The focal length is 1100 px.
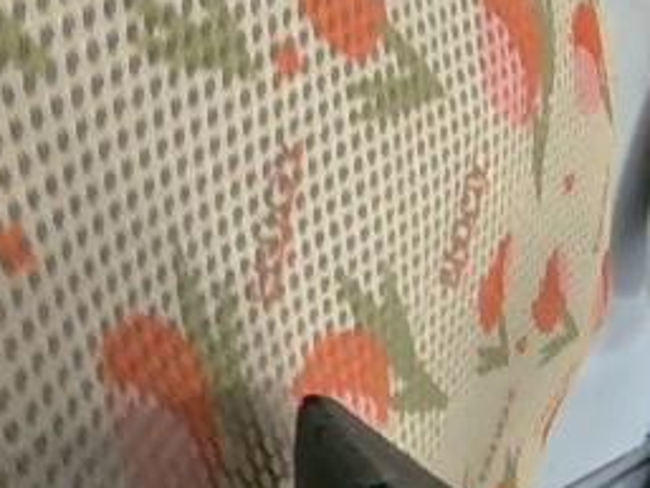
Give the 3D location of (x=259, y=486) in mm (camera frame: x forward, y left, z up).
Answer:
(144, 9, -32)

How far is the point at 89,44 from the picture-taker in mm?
109

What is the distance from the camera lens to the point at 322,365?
15.8cm

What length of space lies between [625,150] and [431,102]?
0.310 m

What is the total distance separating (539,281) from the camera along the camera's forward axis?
0.778ft

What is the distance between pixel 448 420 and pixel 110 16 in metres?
0.118

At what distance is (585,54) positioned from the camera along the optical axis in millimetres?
251

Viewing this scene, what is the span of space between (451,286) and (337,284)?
0.133ft

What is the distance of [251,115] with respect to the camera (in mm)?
137

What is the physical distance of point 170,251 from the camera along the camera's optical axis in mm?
123

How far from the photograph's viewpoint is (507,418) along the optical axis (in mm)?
236

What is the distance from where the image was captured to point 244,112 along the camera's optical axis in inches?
5.33

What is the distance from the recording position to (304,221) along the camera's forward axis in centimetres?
14.9

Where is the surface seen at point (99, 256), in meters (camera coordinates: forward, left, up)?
(0.112, 0.024, -0.001)

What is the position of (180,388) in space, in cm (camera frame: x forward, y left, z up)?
(12.7, 1.7, -1.7)

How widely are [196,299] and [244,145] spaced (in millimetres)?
21
